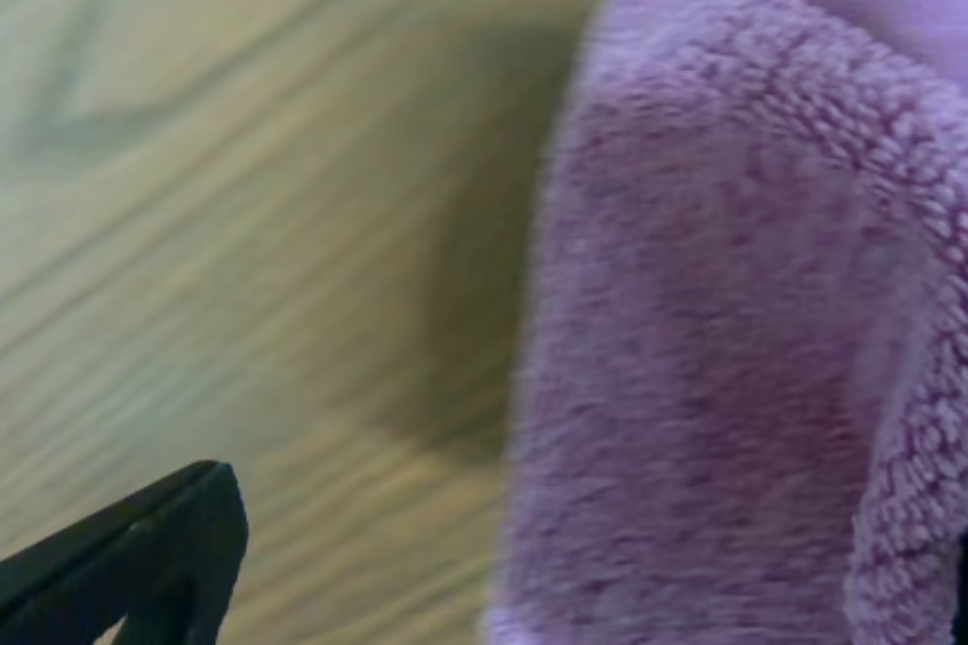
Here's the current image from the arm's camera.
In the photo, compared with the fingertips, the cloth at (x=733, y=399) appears higher.
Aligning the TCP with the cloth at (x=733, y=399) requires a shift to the right.
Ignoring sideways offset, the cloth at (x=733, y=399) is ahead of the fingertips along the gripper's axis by 20 millimeters.
